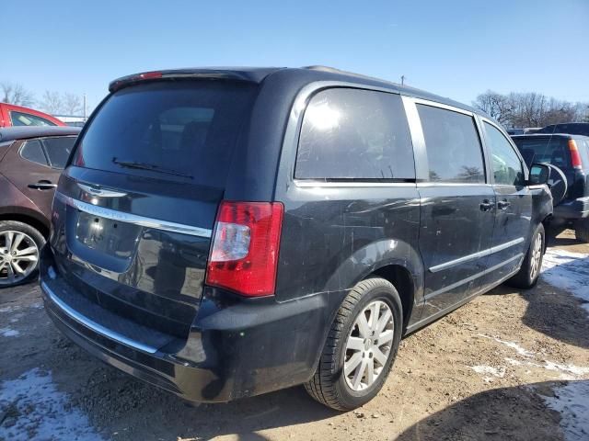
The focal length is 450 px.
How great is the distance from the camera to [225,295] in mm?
1910

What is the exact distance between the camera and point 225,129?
2.06 m

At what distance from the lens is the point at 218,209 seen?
6.24 ft

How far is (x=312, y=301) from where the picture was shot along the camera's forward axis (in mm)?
2117

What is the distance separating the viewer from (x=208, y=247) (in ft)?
6.25

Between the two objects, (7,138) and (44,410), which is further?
(7,138)

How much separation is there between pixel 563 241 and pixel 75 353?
796 cm

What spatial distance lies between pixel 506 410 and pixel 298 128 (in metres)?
2.11

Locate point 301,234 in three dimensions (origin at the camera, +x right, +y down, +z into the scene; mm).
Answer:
(31, 64, 2041)

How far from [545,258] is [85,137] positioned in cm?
630

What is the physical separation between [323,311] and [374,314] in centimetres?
52

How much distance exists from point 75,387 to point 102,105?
68.4 inches

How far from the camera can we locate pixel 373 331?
2.60 m

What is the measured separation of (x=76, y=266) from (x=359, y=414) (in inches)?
70.6

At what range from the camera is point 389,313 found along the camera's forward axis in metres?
2.72

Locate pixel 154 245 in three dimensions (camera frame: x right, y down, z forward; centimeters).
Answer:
(-63, 11, 203)

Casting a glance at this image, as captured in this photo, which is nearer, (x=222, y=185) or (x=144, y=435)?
(x=222, y=185)

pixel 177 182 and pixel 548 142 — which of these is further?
pixel 548 142

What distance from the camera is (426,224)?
2.81 m

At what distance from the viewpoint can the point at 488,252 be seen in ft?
12.1

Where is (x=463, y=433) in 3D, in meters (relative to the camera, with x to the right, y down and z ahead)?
(0.93, 1.17, 2.49)

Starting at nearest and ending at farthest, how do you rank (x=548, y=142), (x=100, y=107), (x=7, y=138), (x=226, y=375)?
(x=226, y=375), (x=100, y=107), (x=7, y=138), (x=548, y=142)

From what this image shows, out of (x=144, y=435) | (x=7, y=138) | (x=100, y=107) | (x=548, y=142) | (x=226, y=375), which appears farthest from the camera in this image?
(x=548, y=142)
